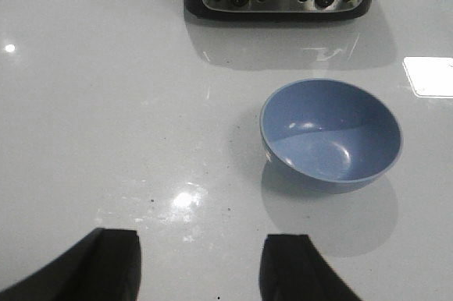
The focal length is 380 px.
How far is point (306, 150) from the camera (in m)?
0.425
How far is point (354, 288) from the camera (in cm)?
33.9
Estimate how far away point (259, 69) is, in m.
0.507
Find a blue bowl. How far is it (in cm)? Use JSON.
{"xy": [332, 138], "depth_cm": 43.2}
